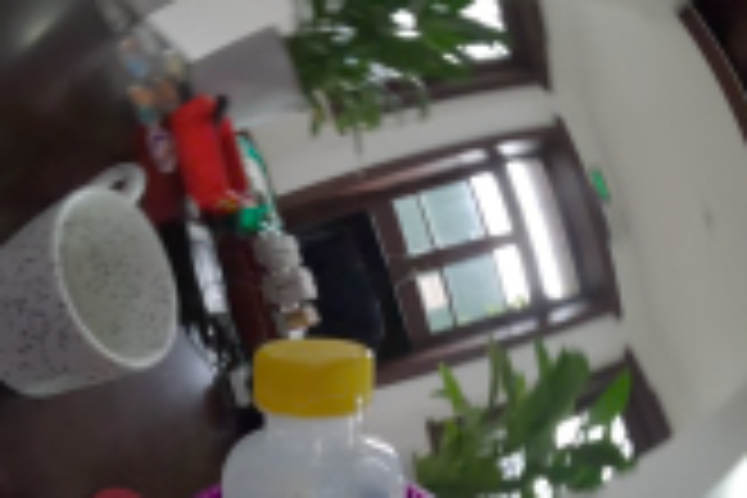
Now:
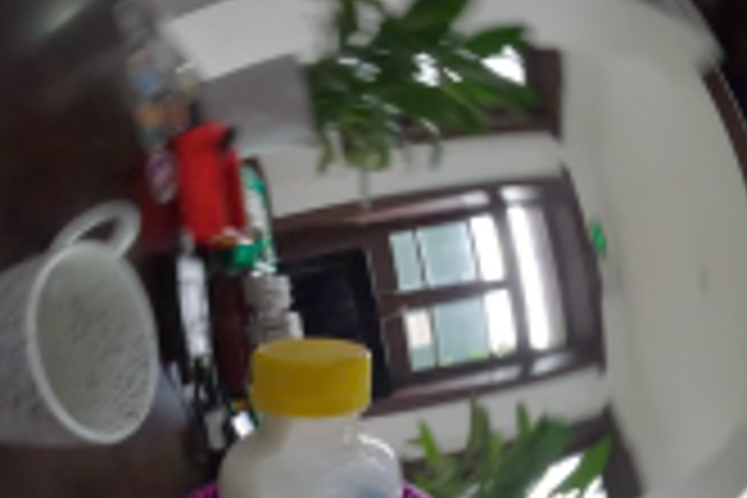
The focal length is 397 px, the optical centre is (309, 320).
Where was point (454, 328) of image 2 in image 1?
[468, 286]
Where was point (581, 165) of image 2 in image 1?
[575, 114]
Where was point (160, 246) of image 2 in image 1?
[167, 215]
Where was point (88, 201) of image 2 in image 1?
[94, 169]
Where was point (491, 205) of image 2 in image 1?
[490, 162]
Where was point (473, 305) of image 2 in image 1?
[483, 262]
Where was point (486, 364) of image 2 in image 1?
[503, 319]
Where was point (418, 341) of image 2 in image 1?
[433, 303]
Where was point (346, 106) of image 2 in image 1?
[330, 68]
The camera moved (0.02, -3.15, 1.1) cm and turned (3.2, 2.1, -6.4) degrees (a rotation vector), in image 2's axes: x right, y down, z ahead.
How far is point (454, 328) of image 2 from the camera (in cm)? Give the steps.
Same point in image 1: (468, 286)
Lens distortion: too large to triangulate
Depth ≈ 333.8 cm
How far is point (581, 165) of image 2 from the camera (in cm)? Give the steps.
Same point in image 1: (575, 114)
Lens distortion: too large to triangulate
Depth ≈ 274.3 cm
